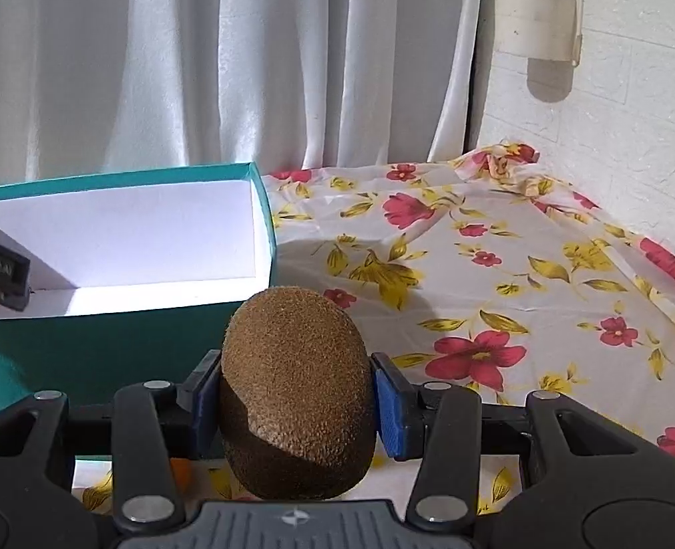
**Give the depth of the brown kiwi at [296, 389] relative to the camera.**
Around 10.7 centimetres.

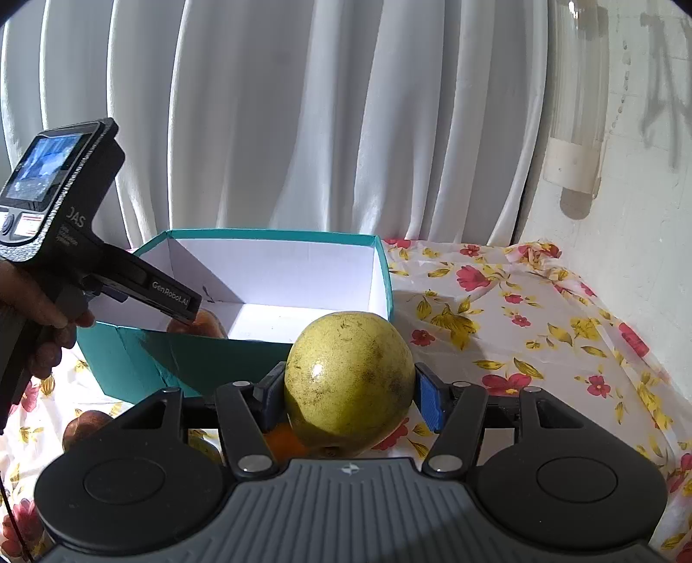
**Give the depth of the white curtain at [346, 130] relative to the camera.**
Around 51.4 centimetres.

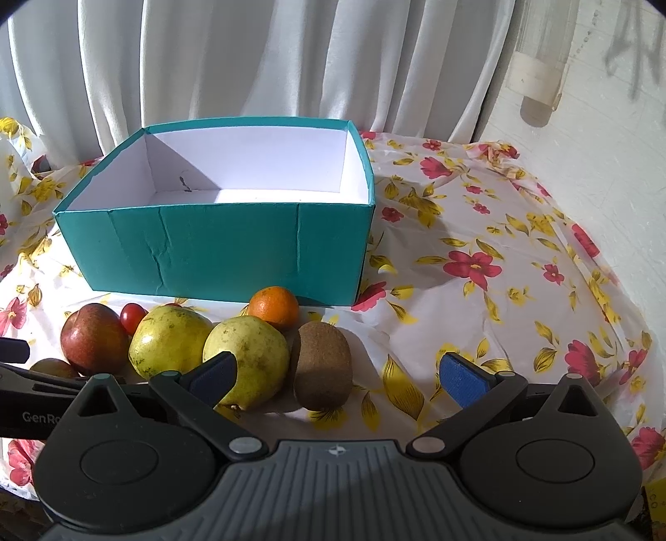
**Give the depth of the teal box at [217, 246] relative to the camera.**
Around 22.2 centimetres.

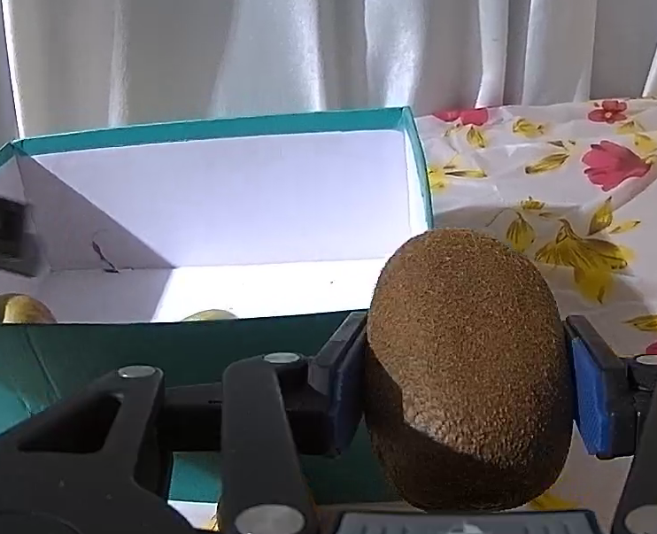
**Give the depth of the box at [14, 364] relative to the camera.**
Around 25.2 centimetres.

